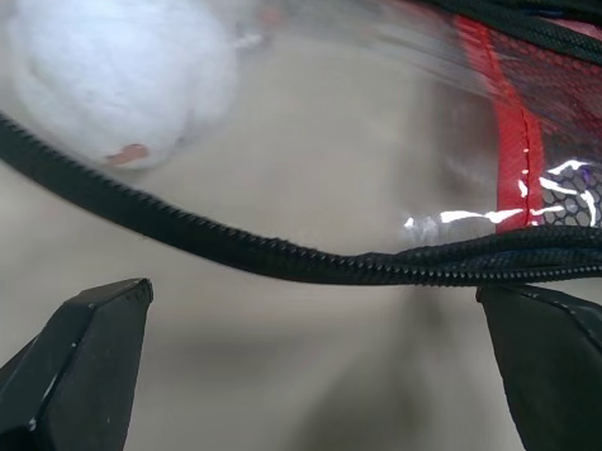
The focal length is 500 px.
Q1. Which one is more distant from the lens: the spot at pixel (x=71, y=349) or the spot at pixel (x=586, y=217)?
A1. The spot at pixel (x=586, y=217)

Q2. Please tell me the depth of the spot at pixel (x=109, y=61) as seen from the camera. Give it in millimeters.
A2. 118 mm

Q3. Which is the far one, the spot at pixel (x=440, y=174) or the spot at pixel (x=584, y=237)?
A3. The spot at pixel (x=440, y=174)

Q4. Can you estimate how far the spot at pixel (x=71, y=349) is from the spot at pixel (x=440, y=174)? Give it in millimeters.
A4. 105 mm

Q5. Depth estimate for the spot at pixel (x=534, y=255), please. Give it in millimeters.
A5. 95 mm

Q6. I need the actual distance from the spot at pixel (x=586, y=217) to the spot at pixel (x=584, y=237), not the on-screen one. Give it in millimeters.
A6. 18 mm

